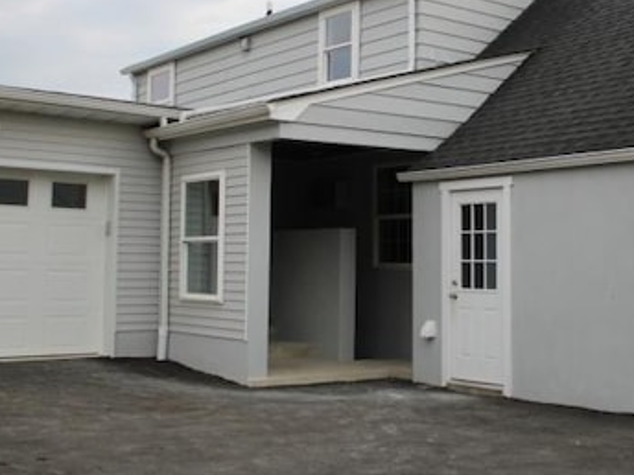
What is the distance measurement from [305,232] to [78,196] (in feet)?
10.1

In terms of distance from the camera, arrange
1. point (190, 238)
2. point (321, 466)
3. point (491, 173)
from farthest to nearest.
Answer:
point (190, 238) → point (491, 173) → point (321, 466)

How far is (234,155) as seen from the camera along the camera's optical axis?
11.7 m

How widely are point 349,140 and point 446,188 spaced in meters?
1.27

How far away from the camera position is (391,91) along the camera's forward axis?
11.3 meters

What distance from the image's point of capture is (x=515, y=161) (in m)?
10.3

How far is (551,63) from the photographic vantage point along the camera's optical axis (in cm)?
1198

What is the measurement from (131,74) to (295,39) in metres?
6.68

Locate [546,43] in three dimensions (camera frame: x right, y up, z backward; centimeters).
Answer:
(304, 258, -1277)

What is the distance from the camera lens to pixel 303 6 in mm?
15259

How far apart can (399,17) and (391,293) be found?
154 inches

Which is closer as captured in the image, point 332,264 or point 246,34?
point 332,264

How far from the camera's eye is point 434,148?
11.7 m

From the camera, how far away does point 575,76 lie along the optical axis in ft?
36.6

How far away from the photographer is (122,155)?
1315cm

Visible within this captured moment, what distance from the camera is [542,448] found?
25.4 ft

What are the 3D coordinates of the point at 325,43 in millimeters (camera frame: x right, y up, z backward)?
(129, 3014, -15188)

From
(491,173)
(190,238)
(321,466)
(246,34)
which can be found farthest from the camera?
(246,34)

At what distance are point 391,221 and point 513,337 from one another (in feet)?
12.6

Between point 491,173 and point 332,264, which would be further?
point 332,264

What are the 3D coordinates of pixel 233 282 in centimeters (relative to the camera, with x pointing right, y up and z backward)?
(-97, -52, -1171)

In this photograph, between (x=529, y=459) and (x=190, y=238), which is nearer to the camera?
(x=529, y=459)

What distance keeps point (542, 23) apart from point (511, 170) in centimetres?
443
